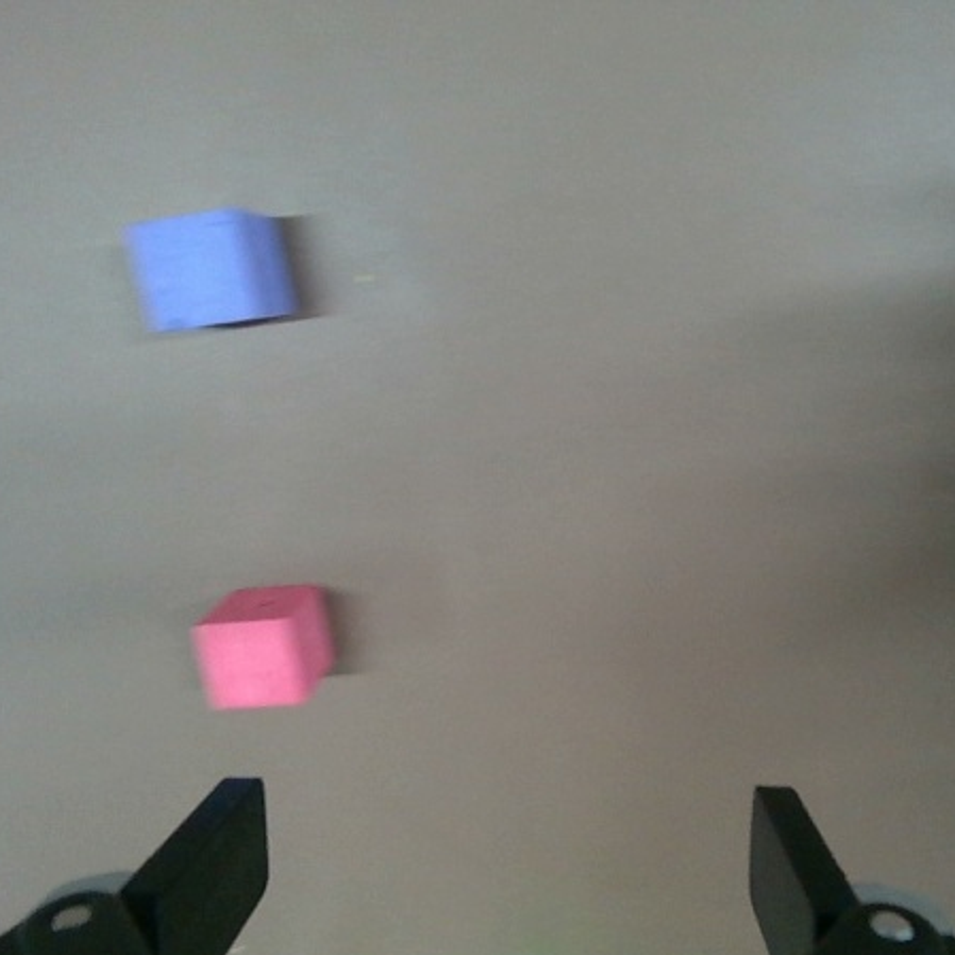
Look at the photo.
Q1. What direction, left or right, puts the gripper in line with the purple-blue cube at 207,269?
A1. left

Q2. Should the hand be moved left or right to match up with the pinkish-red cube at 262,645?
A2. left

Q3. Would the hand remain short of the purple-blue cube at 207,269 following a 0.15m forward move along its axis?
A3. yes

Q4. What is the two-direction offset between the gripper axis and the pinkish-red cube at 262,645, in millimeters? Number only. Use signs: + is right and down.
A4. (-176, 46)

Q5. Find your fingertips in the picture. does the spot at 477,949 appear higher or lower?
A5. lower

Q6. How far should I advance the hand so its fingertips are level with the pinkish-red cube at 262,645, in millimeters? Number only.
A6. 343

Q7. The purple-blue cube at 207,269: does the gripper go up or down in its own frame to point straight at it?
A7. up

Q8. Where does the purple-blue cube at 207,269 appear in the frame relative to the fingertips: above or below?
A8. above

